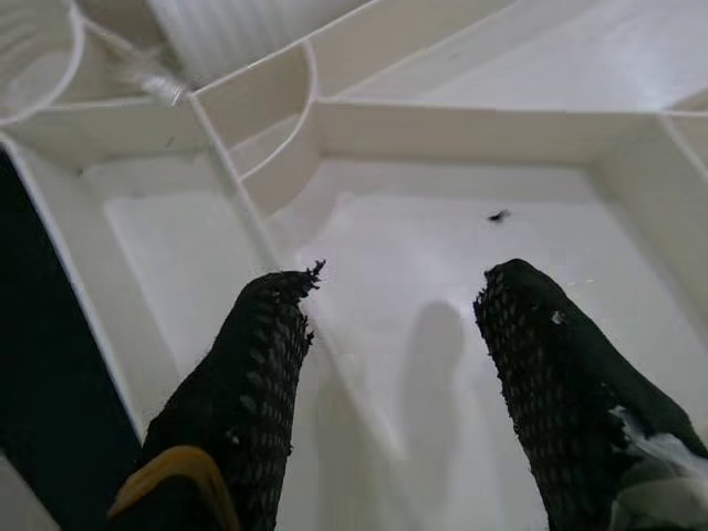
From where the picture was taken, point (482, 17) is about seven inches away.
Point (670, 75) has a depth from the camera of six inches.
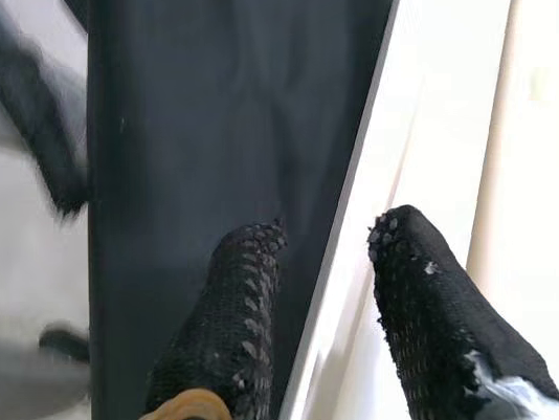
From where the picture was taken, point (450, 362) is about two inches away.
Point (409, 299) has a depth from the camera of three inches.
